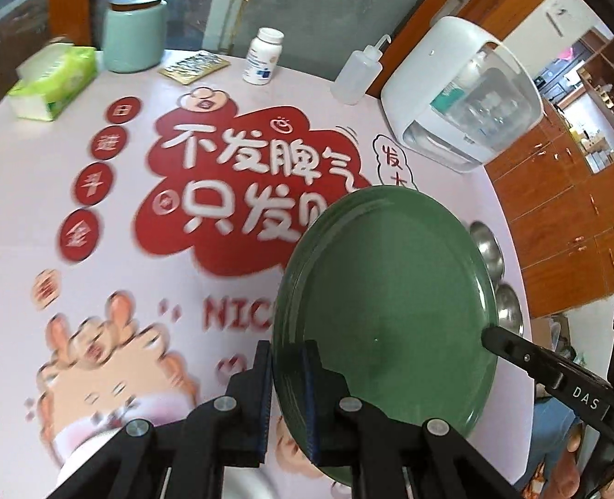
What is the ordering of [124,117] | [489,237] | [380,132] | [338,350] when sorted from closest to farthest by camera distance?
[338,350], [124,117], [489,237], [380,132]

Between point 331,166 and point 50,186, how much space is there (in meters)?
0.387

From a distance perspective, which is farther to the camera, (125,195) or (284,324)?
(125,195)

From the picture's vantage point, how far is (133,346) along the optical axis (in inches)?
8.60

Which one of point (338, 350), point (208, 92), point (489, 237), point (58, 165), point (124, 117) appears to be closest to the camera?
point (338, 350)

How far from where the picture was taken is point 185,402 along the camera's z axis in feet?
0.718

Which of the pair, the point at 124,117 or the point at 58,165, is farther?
the point at 124,117

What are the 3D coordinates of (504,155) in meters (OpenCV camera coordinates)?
(1.530, -0.757, 1.715)

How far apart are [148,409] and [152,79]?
470 mm

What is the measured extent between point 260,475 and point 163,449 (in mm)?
233

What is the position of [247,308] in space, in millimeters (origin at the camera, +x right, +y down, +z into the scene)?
(-61, 60, 280)

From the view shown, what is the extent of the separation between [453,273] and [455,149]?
0.437m

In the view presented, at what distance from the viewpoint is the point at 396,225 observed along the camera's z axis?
0.159 metres

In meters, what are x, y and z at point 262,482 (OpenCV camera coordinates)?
(-0.037, 0.216, 0.197)

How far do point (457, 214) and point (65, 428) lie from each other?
681mm

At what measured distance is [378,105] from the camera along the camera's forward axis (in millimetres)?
555

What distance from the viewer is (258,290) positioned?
0.293m

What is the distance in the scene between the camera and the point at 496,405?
38.2 centimetres

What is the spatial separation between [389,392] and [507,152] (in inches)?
91.01

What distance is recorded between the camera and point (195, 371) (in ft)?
0.769

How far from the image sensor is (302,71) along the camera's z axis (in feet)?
1.777

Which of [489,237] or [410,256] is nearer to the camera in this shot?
[410,256]

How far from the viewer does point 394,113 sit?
0.492 meters
